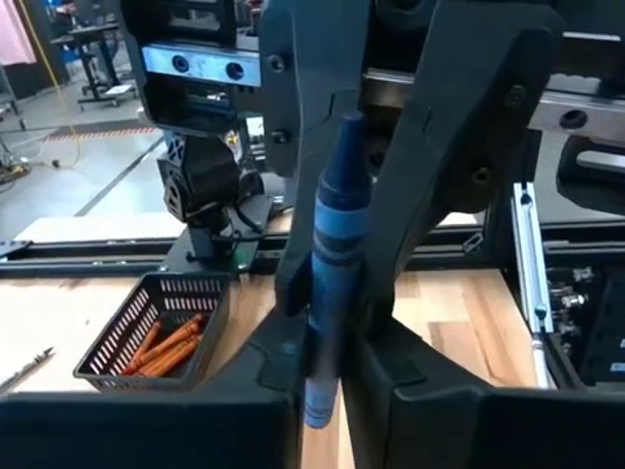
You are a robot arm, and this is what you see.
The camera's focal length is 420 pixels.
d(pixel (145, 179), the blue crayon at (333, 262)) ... 341 cm
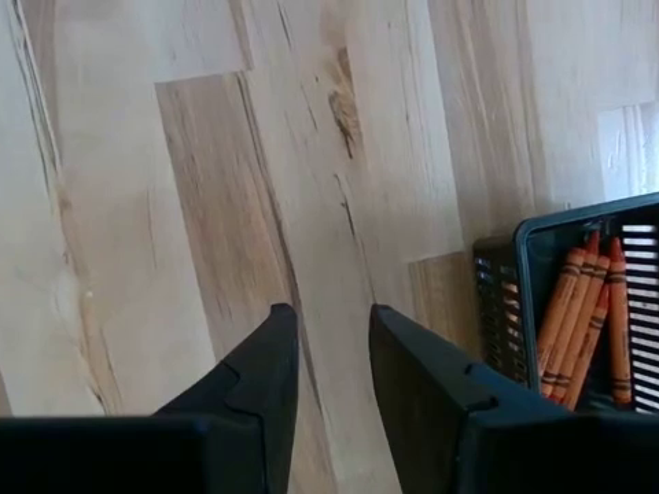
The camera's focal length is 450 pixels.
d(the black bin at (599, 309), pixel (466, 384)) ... 22 cm
